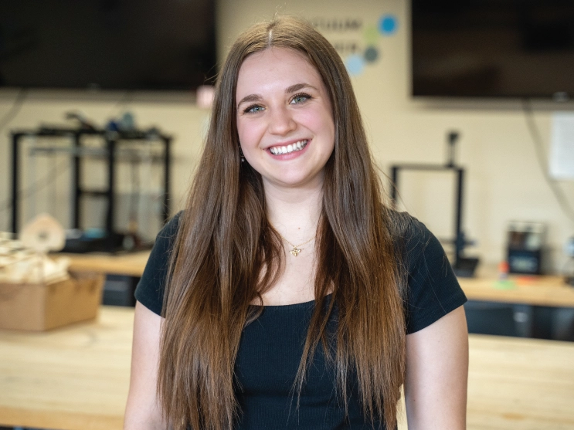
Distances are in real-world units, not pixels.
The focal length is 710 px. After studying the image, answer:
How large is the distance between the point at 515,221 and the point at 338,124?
268 centimetres

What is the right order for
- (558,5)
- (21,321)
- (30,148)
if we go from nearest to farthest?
(21,321) → (558,5) → (30,148)

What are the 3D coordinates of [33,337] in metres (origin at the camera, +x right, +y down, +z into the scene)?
(-0.71, 0.34, 1.98)

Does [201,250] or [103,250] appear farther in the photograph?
[103,250]

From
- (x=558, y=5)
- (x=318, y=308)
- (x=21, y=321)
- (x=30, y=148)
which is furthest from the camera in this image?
(x=30, y=148)

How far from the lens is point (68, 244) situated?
13.1 feet

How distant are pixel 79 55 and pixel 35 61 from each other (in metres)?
0.30

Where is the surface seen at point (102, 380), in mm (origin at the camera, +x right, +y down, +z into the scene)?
(-427, 382, 1647)

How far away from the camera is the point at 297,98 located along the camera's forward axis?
55.4 inches

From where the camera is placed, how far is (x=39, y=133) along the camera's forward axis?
403cm

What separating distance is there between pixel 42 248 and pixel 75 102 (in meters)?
2.59

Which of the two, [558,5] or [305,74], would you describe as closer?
[305,74]

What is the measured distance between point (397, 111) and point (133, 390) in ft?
9.51

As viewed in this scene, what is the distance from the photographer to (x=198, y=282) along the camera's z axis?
1.40m

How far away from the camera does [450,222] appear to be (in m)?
3.99

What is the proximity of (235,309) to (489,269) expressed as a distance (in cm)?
268

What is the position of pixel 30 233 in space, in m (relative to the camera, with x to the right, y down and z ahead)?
(-0.76, 0.06, 2.12)

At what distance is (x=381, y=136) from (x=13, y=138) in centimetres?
211

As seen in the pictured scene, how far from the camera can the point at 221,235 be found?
1.45 metres

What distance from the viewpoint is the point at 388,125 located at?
13.2 ft

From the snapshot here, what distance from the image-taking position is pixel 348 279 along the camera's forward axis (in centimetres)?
137

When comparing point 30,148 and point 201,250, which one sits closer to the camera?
point 201,250

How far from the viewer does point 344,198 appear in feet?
4.65
